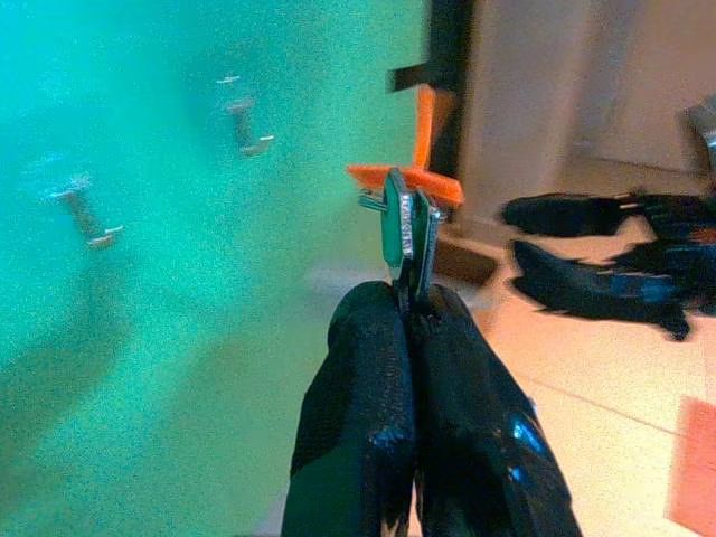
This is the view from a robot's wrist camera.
**Question:** How much distance separates the camera from the metal keys at (405, 218) (millimeters)?
**Answer:** 86

**Question:** what depth is the spot at (650, 208) at
Measure in millimeters.
**Answer:** 242

**Question:** What is the depth value of the spot at (91, 375) (millimeters)?
**Answer:** 182

**Question:** Calculate the distance from the spot at (75, 243) to the metal keys at (405, 218). Measure in millimeters.
**Answer:** 130

**Question:** Find the distance between the spot at (516, 203) and the camera. Measure in millimeters.
**Answer:** 285

**Question:** Estimate the distance between the camera and the spot at (396, 410). Measure in millimeters.
**Answer:** 61

**Question:** How far is the spot at (516, 203) to the spot at (91, 375) (millimeters)?
**Answer:** 245

**Question:** In this image, which is closer: the spot at (75, 243) or the spot at (125, 374)?
**Answer:** spot at (75, 243)

